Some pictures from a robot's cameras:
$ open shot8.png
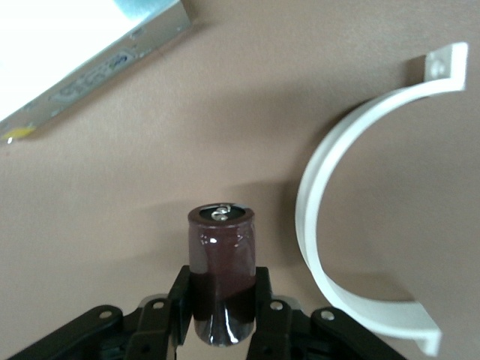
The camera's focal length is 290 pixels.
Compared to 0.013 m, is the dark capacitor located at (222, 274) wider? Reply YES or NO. YES.
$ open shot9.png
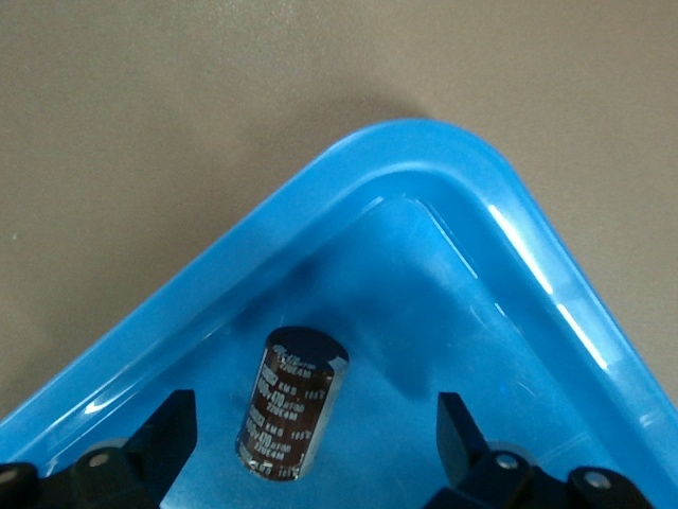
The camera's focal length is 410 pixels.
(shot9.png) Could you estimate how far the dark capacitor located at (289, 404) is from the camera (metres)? About 0.131 m.
